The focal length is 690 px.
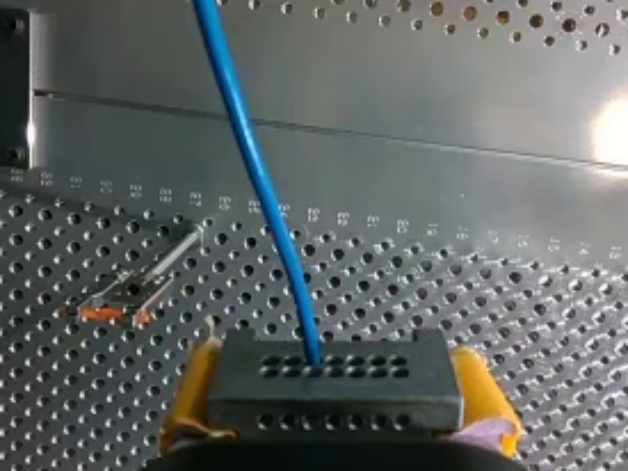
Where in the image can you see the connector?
(329, 378)

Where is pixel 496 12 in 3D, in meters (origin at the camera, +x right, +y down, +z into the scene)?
(0.110, -0.134, 0.421)

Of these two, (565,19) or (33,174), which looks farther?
(33,174)

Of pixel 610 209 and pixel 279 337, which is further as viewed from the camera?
pixel 279 337

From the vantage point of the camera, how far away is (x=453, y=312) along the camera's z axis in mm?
468

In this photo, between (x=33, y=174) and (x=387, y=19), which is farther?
(x=33, y=174)

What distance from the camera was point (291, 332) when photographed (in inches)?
18.94

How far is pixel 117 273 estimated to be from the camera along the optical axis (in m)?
0.479

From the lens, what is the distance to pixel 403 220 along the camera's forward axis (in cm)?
45.6

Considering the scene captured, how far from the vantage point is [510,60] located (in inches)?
16.81

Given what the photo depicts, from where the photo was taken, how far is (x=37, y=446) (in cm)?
51.5

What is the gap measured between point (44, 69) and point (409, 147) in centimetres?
23.9

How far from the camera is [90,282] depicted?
481 millimetres

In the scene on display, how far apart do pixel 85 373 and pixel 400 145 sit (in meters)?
0.278

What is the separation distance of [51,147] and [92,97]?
0.144 feet

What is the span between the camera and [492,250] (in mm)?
456

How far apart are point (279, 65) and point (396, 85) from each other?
0.243 feet

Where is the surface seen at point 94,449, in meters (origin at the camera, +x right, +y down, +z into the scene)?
(-0.164, 0.160, 0.512)
